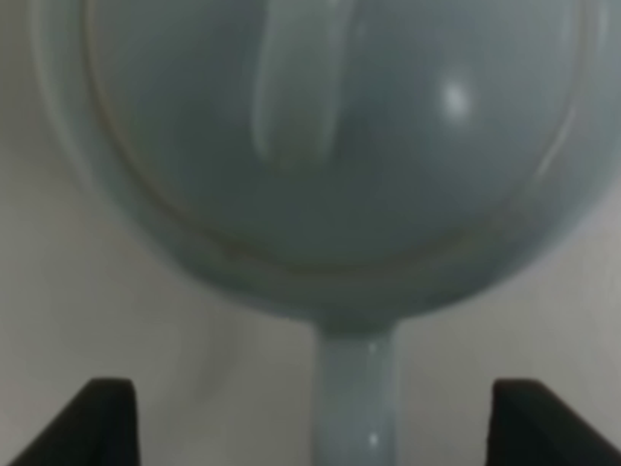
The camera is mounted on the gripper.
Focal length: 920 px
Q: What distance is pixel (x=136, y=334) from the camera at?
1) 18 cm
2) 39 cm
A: 1
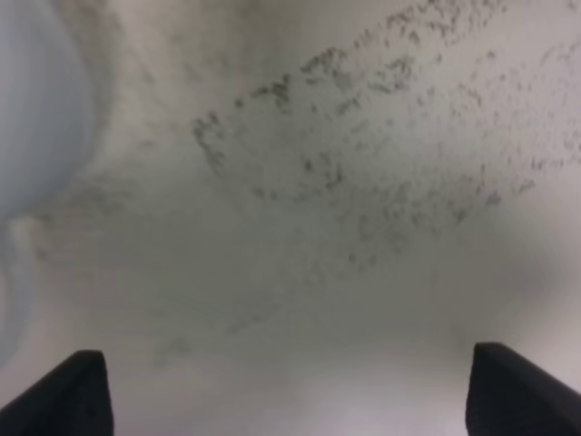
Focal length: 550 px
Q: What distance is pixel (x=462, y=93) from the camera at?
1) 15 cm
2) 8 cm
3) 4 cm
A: 1
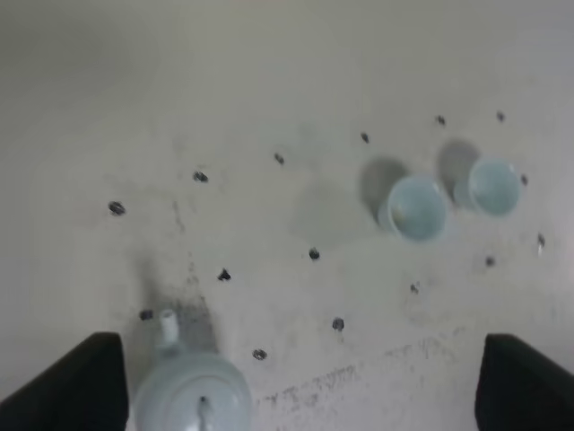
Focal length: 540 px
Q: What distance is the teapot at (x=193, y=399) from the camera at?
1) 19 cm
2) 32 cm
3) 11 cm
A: 2
